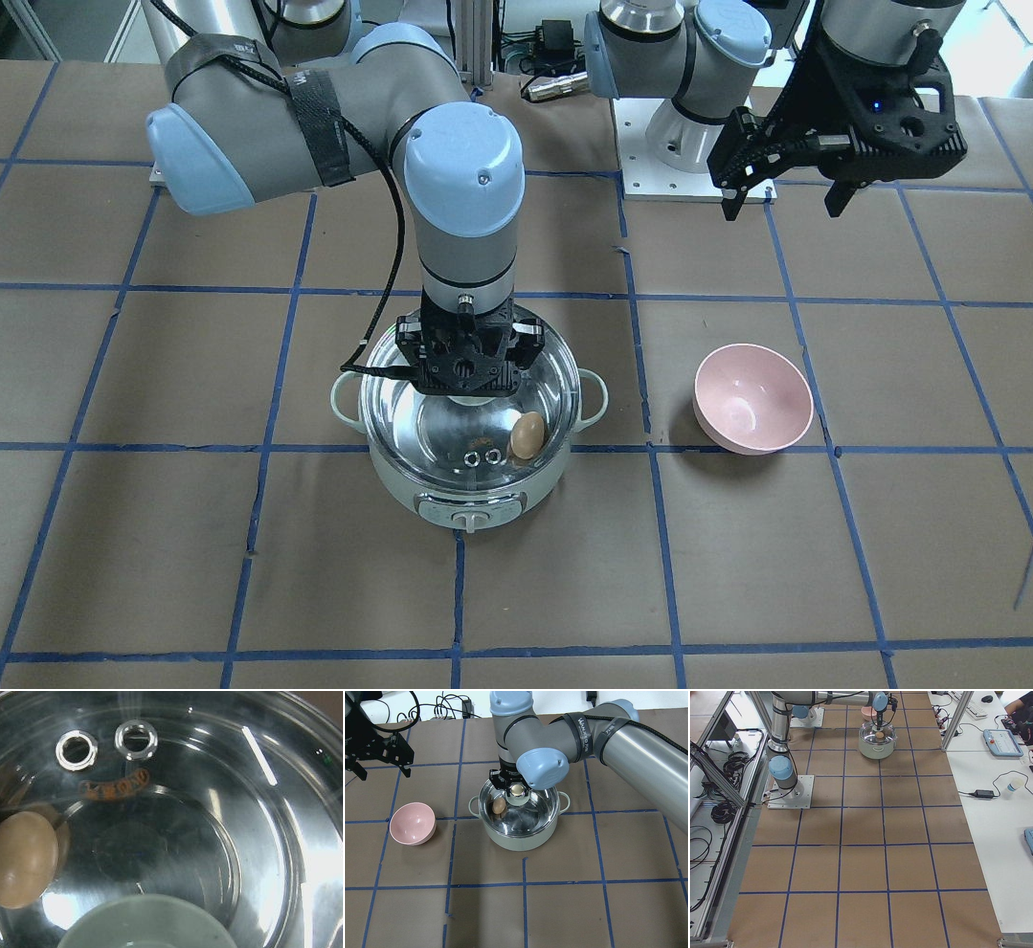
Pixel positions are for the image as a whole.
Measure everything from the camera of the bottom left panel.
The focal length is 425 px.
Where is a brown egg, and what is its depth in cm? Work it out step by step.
Position in the image: (21, 859)
Endpoints: (21, 811), (21, 907)
Apparent size = 907 - 811 = 96 px
Actual size: about 5.6 cm
Distance from the camera = focal length * actual size / apparent size = 425 * 5.6 / 96 = 24.8 cm
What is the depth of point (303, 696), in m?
0.293
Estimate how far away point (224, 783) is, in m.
0.260
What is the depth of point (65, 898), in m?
0.276
